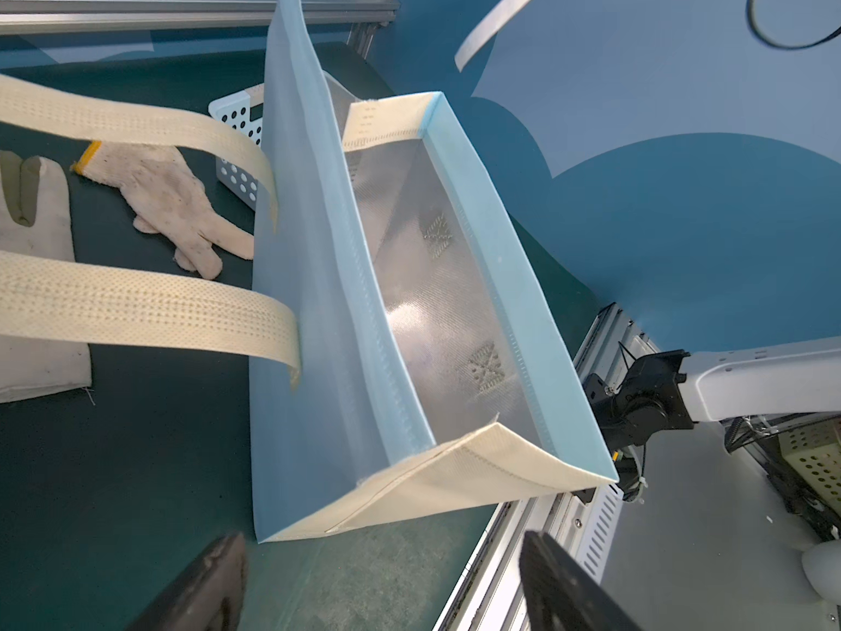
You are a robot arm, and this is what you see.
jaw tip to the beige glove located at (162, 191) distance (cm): 43
